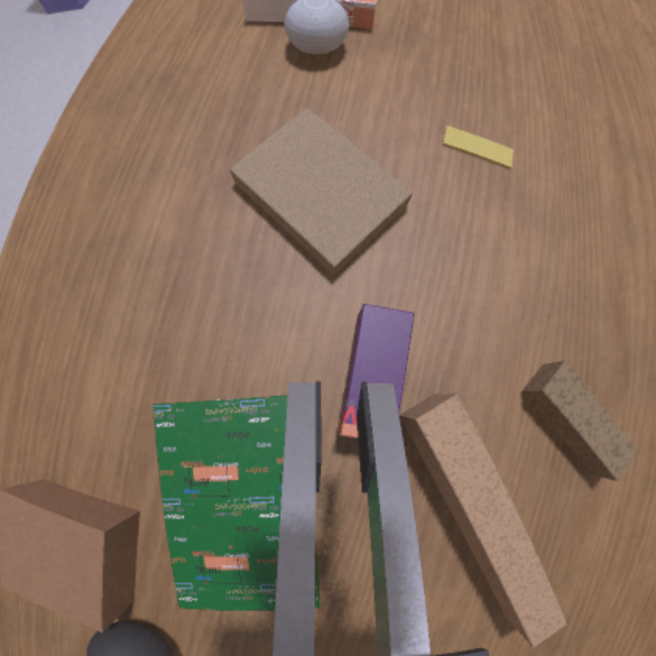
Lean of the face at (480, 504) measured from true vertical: 90 degrees
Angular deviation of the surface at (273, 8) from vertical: 0 degrees
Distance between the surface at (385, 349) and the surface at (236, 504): 126mm
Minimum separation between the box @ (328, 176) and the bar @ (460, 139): 65mm
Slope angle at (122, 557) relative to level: 90 degrees
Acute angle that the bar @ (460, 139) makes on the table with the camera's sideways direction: 17 degrees
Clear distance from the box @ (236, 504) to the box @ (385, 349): 22mm
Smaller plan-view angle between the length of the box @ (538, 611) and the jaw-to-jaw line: 60 degrees
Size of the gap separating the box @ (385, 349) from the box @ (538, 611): 9mm
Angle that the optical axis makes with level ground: 81 degrees
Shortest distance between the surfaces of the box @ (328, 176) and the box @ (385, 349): 34mm
